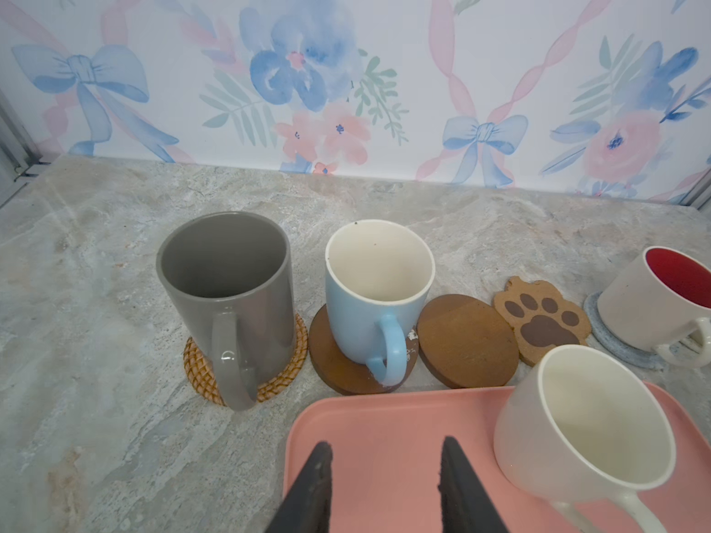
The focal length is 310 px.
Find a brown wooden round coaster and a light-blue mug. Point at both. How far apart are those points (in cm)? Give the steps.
Brown wooden round coaster: at (465, 335), depth: about 32.6 cm
Light-blue mug: at (377, 255), depth: about 27.2 cm
Gap across the image: about 11.9 cm
Depth gap = 32.6 - 27.2 = 5.4 cm
Total distance = sqrt(gap across the image^2 + depth gap^2) = sqrt(11.9^2 + 5.4^2) = 13.1 cm
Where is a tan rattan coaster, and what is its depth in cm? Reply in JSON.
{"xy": [197, 366], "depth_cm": 27.0}
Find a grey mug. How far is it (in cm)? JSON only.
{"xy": [225, 255], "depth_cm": 24.2}
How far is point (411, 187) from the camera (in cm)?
51.2
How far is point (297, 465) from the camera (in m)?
0.234
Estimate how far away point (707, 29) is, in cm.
44.7
